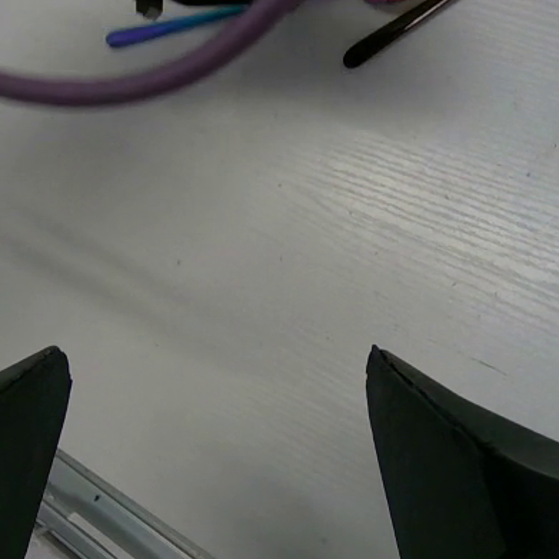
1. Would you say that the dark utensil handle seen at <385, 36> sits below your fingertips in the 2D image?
No.
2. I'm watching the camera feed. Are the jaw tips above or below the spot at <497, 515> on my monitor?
The jaw tips appear above the spot at <497, 515> in the picture.
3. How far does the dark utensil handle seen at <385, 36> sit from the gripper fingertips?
It's 22.6 cm.
